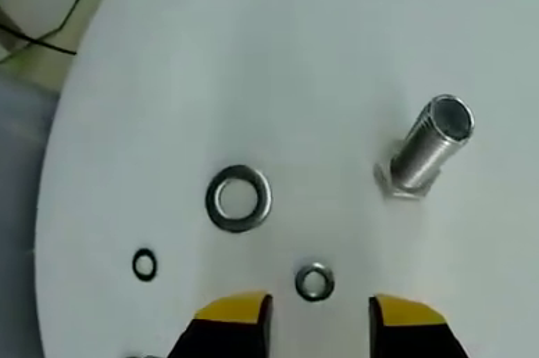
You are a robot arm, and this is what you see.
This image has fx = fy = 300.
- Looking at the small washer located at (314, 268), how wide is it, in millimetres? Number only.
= 19
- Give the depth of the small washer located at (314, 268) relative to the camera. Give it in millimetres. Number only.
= 138
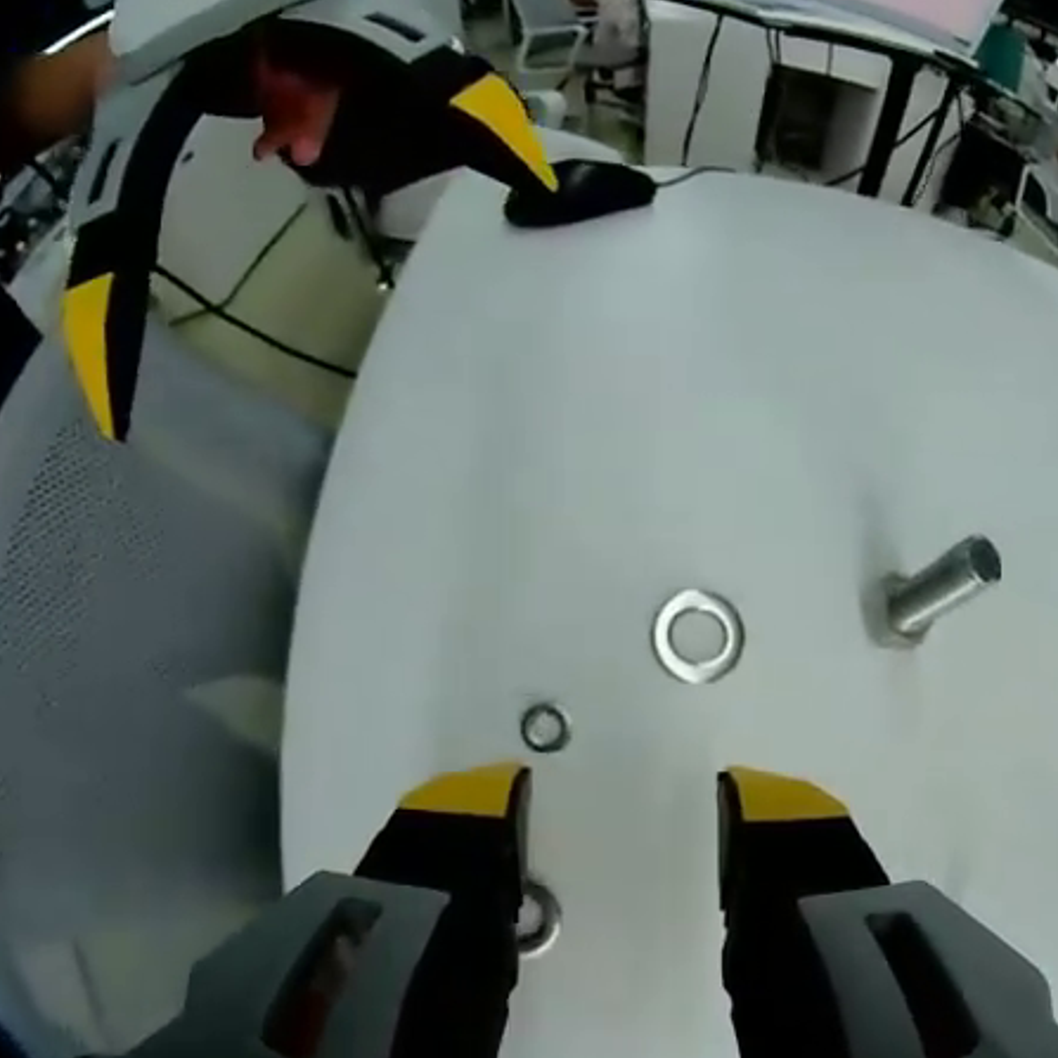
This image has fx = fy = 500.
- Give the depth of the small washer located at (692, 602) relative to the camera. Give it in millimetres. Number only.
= 191
